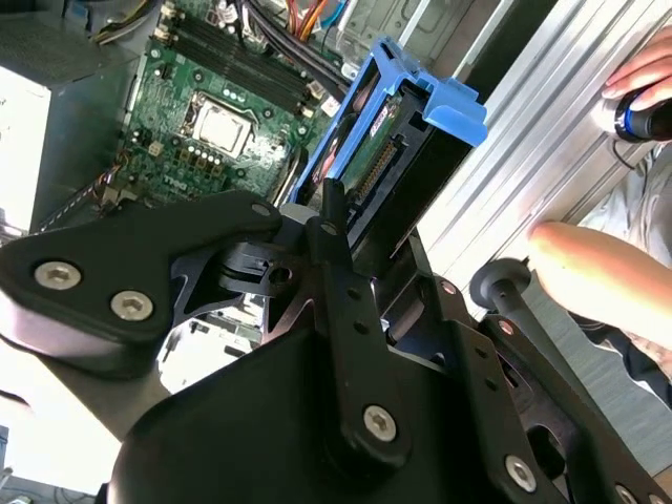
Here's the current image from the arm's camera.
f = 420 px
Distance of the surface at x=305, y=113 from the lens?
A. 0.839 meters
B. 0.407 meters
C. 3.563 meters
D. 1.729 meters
B
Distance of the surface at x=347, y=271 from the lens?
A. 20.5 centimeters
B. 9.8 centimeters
B
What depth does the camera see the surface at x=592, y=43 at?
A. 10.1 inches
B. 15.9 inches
B
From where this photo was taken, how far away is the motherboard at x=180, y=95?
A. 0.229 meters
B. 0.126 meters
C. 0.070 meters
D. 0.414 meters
D
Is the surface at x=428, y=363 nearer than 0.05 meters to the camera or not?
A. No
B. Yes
A
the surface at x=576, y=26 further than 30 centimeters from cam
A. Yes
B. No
A
